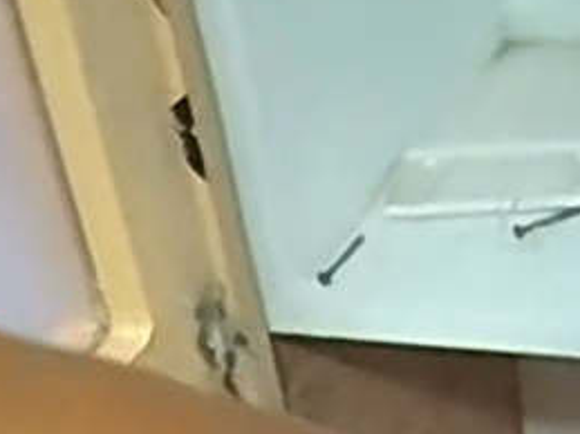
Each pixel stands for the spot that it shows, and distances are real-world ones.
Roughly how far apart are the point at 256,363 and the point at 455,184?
148mm

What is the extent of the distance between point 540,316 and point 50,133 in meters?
0.22

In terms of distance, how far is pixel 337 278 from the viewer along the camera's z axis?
0.70 metres

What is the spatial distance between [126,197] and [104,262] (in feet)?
0.10

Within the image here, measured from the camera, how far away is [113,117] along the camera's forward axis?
23.18 inches

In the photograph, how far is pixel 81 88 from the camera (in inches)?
22.57

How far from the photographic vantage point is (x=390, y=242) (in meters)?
0.72

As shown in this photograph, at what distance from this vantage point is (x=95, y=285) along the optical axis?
613 mm

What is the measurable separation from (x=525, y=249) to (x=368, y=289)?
0.08m

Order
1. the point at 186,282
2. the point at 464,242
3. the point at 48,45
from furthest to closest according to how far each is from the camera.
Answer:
1. the point at 464,242
2. the point at 186,282
3. the point at 48,45

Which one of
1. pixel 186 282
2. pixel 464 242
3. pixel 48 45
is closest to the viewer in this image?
pixel 48 45

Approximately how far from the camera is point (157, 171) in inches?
24.21

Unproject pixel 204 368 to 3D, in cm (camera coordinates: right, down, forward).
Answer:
(-3.6, 6.6, 64.2)

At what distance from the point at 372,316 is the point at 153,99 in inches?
5.78

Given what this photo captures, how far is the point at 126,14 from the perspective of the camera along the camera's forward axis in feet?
1.94

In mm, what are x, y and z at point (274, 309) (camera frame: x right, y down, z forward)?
(-7, 44, 699)

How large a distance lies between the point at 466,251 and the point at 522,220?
0.03 metres

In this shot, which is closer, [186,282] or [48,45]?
[48,45]

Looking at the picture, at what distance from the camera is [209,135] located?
630mm

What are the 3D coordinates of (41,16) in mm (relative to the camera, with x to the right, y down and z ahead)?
(-91, -74, 564)

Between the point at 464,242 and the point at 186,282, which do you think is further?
the point at 464,242

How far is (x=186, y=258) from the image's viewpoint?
62.8 cm
